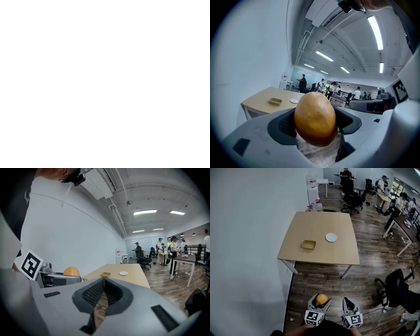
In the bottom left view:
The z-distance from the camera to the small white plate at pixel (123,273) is seventy-eight centimetres.
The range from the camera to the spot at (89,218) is one hundred four centimetres.
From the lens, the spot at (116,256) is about two hundred fifty-two centimetres away.
